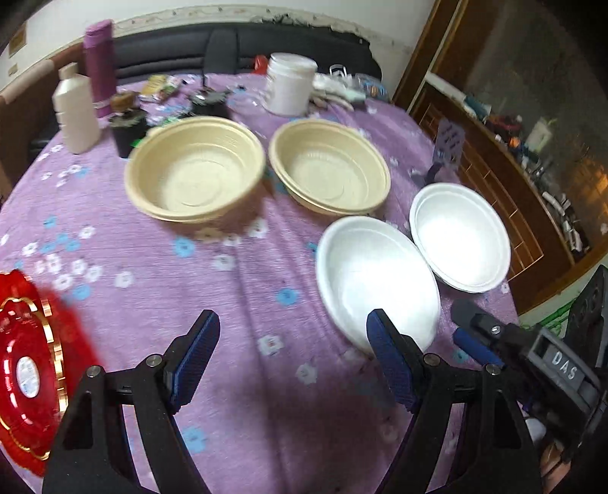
What is the distance between pixel (x=112, y=307) and pixel (x=227, y=85), measured point to point (cm)? No need to be exact. Digits only.
48
What is the distance between pixel (x=201, y=111) and pixel (x=381, y=403), measured point to point (cm)? No need to be exact. Digits only.
42
What is the distance between pixel (x=317, y=171) and pixel (x=159, y=319), measured point to point (cm)? No need to be exact. Digits only.
25
the depth at pixel (x=381, y=403) (cm)? No need to be exact. Digits only.
17
Could you estimate how far pixel (x=112, y=307) is from the camera (cm)? No need to be exact. Digits only.
16
From this vantage point, how far off is pixel (x=201, y=111) (cm)? No need to be exact. Digits only.
28
What depth does the camera see pixel (x=317, y=171) at (cm)? No need to be exact. Digits only.
30
Find the distance between pixel (x=227, y=85) and the camera. Report lengths in cm. No need to be exact. Digits only.
41
